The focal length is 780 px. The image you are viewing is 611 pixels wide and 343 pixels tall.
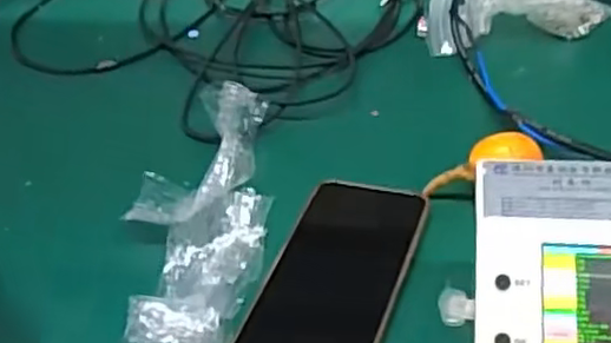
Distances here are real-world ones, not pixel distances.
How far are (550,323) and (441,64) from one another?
0.310 metres

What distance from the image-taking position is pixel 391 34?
648 millimetres

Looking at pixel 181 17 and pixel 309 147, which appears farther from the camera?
pixel 181 17

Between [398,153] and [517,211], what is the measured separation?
0.636 feet

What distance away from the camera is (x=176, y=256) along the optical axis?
46.4 cm

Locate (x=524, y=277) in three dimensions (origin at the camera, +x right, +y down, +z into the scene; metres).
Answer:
(0.098, 0.047, 0.347)

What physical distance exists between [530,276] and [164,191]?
0.219 metres

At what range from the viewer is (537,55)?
618 mm

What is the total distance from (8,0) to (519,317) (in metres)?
0.603

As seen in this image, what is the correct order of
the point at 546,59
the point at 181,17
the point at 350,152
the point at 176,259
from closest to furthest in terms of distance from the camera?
the point at 176,259
the point at 350,152
the point at 546,59
the point at 181,17

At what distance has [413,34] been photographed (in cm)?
64.8

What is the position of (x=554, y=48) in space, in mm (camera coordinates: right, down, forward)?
(201, -99, 622)

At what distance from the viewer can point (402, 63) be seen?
619 millimetres

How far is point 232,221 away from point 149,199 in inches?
2.03

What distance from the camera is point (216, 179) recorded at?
48.6 cm

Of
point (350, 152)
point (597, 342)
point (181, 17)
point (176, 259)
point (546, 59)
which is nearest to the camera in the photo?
point (597, 342)

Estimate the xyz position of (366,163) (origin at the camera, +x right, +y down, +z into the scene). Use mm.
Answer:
(42, -6, 540)

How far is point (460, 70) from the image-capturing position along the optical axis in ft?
1.973

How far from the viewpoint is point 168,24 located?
27.66 inches

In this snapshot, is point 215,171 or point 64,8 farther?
point 64,8

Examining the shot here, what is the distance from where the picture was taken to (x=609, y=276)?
13.49 inches

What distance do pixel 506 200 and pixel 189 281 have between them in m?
0.193

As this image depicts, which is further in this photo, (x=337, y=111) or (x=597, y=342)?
(x=337, y=111)
